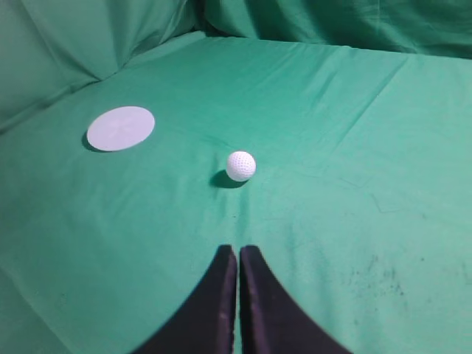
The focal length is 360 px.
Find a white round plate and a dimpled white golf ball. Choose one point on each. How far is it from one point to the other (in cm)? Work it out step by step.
White round plate: at (123, 127), depth ≈ 65.1 cm
Dimpled white golf ball: at (241, 164), depth ≈ 46.2 cm
Gap in the image plane ≈ 22.0 cm
Depth gap = 65.1 - 46.2 = 18.9 cm
Total distance = sqrt(gap in the image plane^2 + depth gap^2) = sqrt(22.0^2 + 18.9^2) = 29.0 cm
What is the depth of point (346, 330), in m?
0.315
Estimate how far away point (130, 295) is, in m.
0.384
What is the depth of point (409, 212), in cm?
39.4
